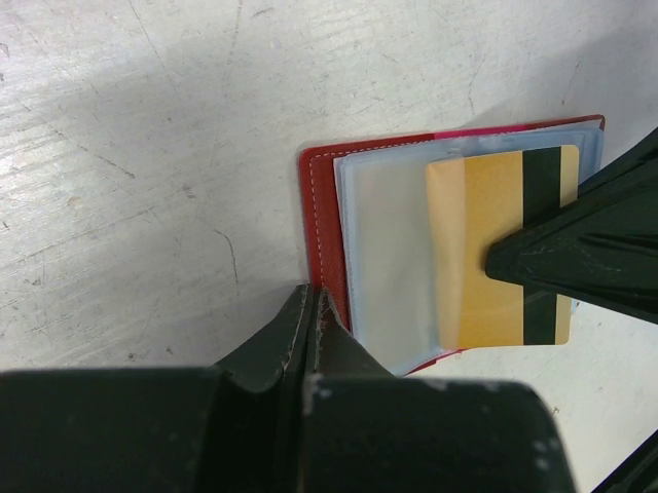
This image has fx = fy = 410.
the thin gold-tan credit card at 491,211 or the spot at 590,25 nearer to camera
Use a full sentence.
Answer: Between the thin gold-tan credit card at 491,211 and the spot at 590,25, the lens is nearest to the thin gold-tan credit card at 491,211.
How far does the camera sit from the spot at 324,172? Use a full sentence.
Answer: Seen from the camera, the spot at 324,172 lies at a depth of 5.6 inches.
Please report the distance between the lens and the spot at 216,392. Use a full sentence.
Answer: From the lens, the spot at 216,392 is about 1.4 inches away.
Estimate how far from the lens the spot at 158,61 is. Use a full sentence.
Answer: The image puts the spot at 158,61 at a depth of 4.5 inches.
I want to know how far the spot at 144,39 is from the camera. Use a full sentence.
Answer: Seen from the camera, the spot at 144,39 lies at a depth of 4.4 inches.
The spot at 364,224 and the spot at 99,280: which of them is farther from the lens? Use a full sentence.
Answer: Between the spot at 364,224 and the spot at 99,280, the object deeper in the scene is the spot at 364,224.
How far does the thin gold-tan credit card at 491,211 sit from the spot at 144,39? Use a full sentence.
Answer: distance from the spot at 144,39 to the thin gold-tan credit card at 491,211 is roughly 5.2 inches
